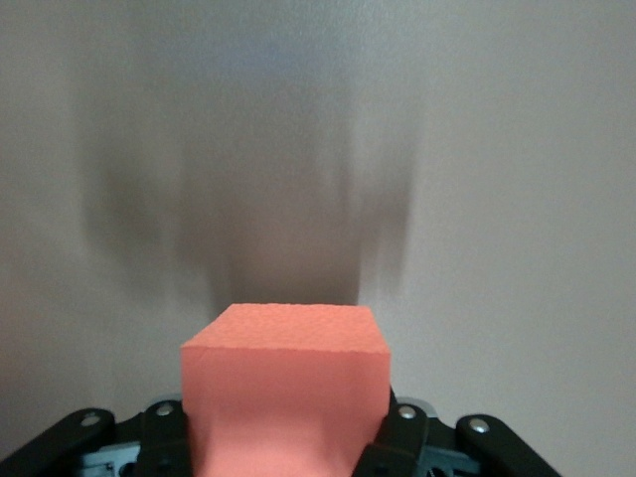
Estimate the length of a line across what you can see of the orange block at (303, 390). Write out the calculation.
Physical size ≈ 5.7 cm
Edge pixels: (182, 390), (389, 390)
Size in pixels = 389 - 182 = 207 px
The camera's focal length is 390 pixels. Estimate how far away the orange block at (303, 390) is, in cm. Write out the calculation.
Distance from the camera = focal length × physical size / size in pixels = 390 × 5.7 / 207 = 10.7 cm
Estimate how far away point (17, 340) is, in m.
0.179
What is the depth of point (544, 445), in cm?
21.5
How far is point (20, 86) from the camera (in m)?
0.154
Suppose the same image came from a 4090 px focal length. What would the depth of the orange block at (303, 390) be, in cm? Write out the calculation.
Distance from the camera = focal length × physical size / size in pixels = 4090 × 5.7 / 207 = 112.6 cm
